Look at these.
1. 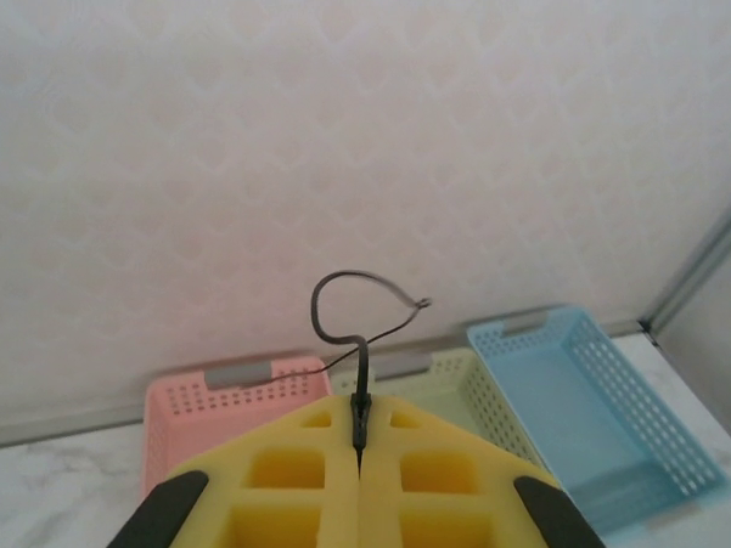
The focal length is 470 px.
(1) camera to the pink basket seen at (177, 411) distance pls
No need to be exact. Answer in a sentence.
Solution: From where the picture was taken, the pink basket seen at (177, 411) is about 58cm away.
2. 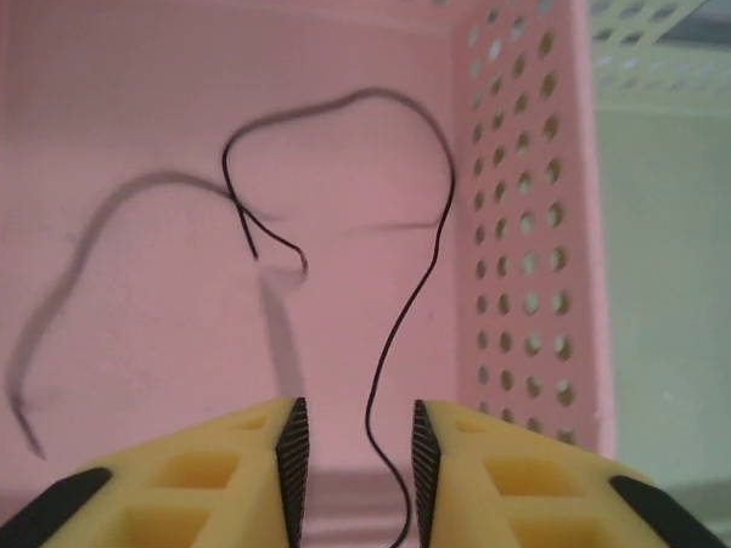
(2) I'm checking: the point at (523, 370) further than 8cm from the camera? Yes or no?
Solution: Yes.
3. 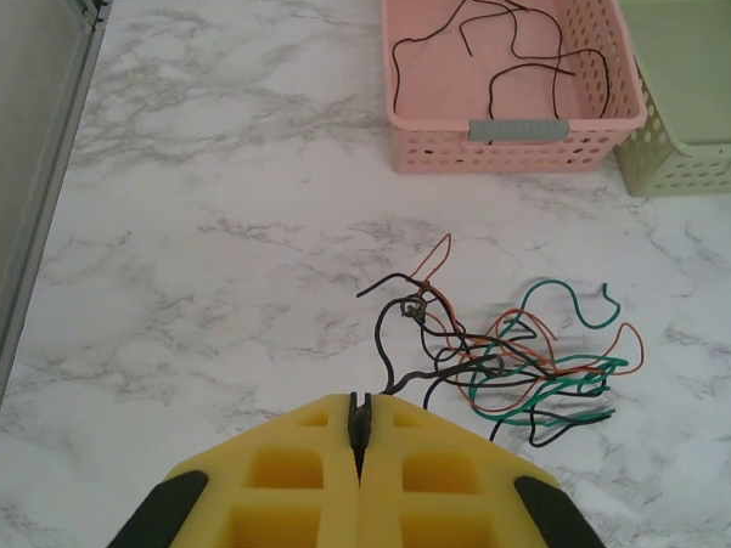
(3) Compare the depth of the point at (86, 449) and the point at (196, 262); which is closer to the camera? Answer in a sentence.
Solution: Between the point at (86, 449) and the point at (196, 262), the one that comes first in depth is the point at (86, 449).
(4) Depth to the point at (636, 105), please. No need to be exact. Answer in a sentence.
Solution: The range from the camera to the point at (636, 105) is 39cm.
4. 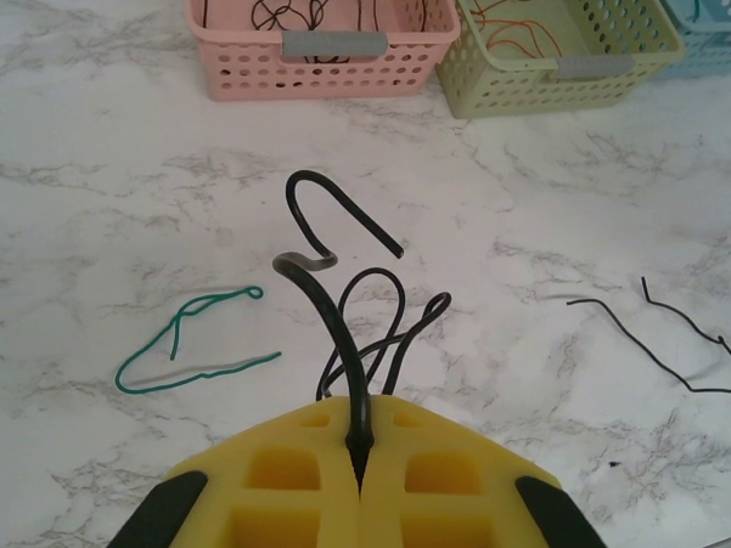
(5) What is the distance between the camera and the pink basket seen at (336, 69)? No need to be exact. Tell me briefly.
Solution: The pink basket seen at (336, 69) sits 39cm from the camera.
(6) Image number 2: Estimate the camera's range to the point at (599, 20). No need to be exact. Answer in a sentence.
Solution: The range from the camera to the point at (599, 20) is 18cm.
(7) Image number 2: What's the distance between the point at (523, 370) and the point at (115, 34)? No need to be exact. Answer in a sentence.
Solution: A string stretched from the point at (523, 370) to the point at (115, 34) would measure 21cm.
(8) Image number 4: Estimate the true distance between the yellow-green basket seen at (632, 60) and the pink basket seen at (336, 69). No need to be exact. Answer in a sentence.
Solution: The vector from the yellow-green basket seen at (632, 60) to the pink basket seen at (336, 69) has a length of 26cm.
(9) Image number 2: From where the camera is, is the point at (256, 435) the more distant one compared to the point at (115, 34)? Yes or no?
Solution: No.
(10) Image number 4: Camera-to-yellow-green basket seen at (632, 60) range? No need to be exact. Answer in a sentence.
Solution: The camera is separated from the yellow-green basket seen at (632, 60) by 41cm.
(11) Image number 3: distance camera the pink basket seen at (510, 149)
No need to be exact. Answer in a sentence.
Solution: Looking through the camera, the pink basket seen at (510, 149) is about 42cm away.
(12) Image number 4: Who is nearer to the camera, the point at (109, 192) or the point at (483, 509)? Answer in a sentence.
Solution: Of the point at (109, 192) and the point at (483, 509), the shallower in depth is the point at (483, 509).
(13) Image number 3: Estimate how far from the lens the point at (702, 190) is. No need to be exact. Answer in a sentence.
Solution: The distance between the lens and the point at (702, 190) is 44cm.
